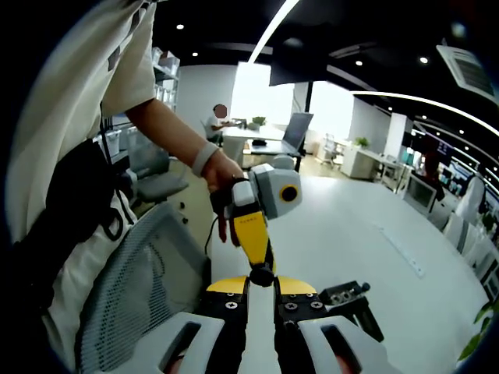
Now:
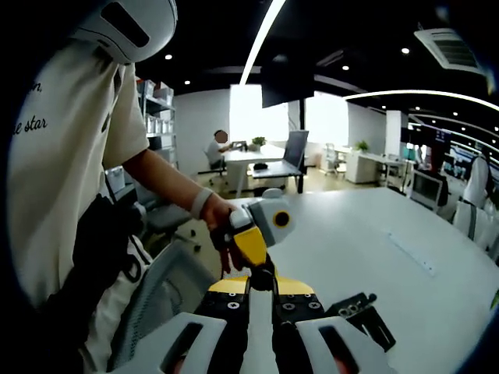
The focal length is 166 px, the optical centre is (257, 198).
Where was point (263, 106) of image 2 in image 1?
[270, 84]
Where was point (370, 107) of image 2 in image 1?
[376, 106]
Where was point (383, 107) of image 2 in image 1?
[390, 109]
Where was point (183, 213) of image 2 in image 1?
[176, 184]
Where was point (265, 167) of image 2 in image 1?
[264, 144]
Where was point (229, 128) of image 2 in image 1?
[231, 104]
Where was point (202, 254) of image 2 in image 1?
[189, 226]
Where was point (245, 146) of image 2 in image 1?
[244, 124]
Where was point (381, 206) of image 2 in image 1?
[376, 201]
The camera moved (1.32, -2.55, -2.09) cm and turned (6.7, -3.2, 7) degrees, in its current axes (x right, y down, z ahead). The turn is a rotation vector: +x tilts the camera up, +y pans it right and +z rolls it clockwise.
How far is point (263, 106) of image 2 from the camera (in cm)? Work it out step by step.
In image 1: (270, 84)
Lens distortion: too large to triangulate
Depth by eye ≈ 110.8 cm
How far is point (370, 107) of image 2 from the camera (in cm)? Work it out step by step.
In image 1: (376, 106)
Lens distortion: too large to triangulate
Depth by eye ≈ 448.5 cm
